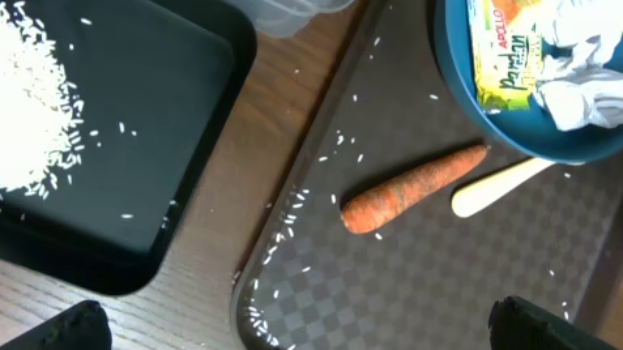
Which side of the large blue bowl located at <524, 129> would you tap to send it away from the middle of the picture, left or right?
(a) left
(b) right
(a)
Which vertical edge of the frame is the closest one to the large blue bowl located at <524, 129>, left or right?
(a) left
(b) right
(b)
Which side edge of the image, right or left, would the white tissue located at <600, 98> reach first if pushed sideways along the shortest route out?
(a) left
(b) right
(b)
Would you disagree or agree with calling it a mistake to say the white tissue is left of the gripper from the camera's view?
(a) disagree
(b) agree
(b)
